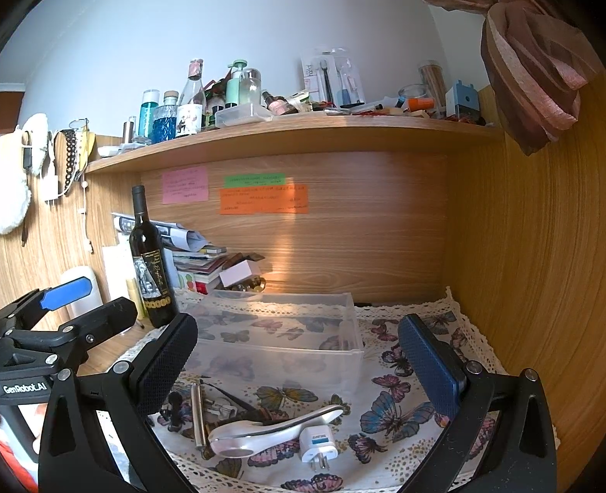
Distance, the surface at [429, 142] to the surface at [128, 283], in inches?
25

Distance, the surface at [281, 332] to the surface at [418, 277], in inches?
13

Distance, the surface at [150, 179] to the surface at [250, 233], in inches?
13

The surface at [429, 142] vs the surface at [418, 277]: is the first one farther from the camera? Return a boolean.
false

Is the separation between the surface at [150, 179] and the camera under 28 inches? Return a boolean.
true

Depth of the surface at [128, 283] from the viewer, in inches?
16

